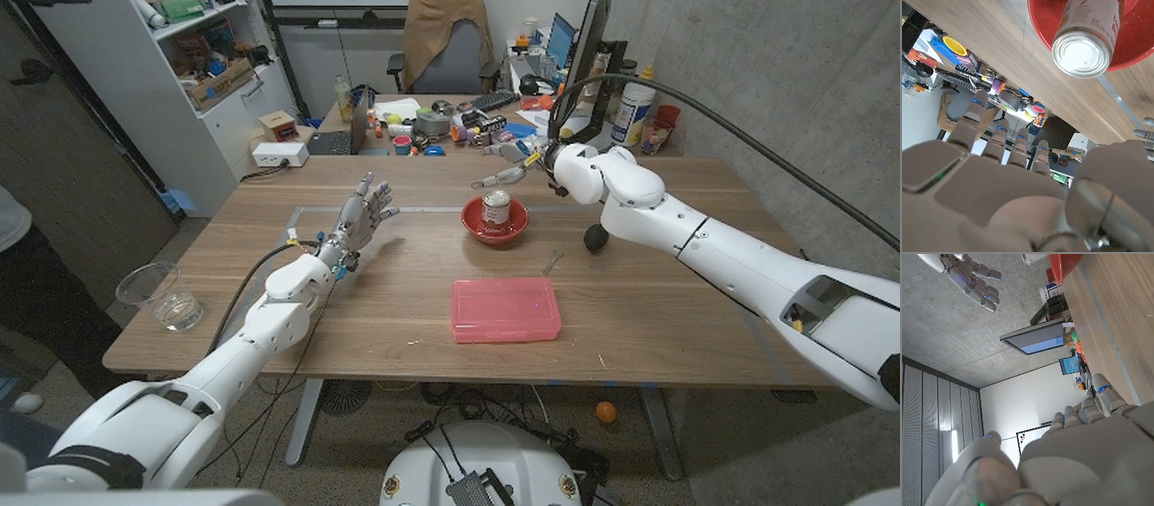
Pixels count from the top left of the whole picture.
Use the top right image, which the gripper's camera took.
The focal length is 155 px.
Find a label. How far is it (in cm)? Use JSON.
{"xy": [1093, 9], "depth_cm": 14.2}
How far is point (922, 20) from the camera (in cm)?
39.1
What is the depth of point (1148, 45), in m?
0.185
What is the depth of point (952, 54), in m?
0.664
